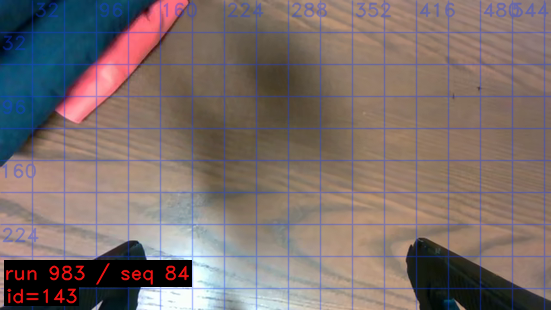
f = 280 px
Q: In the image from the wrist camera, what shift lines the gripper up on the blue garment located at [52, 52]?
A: Left: 6.3 inches / up: 2.0 inches.
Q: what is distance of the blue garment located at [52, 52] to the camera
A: 7.8 inches.
